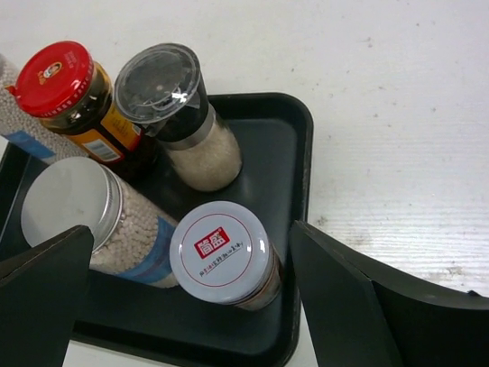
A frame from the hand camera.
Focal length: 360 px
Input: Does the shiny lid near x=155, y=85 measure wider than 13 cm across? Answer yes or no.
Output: No
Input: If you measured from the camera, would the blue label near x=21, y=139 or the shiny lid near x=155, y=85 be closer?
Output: shiny lid
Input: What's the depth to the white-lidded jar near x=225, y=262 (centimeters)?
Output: 20.9
